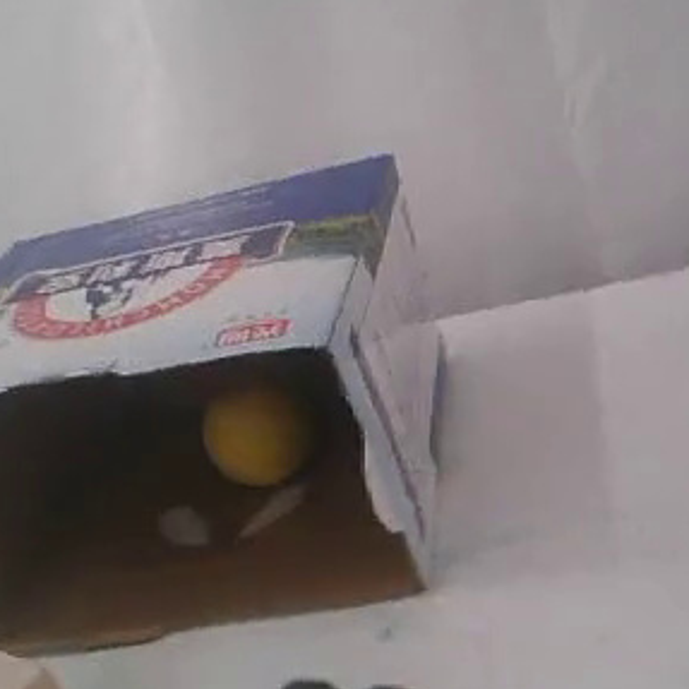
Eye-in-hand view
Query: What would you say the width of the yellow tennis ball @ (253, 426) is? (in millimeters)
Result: About 57 millimeters across.
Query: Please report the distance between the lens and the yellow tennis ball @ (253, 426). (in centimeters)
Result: 62 centimeters.
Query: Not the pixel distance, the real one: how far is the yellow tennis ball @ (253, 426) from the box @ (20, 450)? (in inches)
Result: Roughly 5 inches.
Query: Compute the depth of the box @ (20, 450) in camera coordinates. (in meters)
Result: Around 0.66 meters.
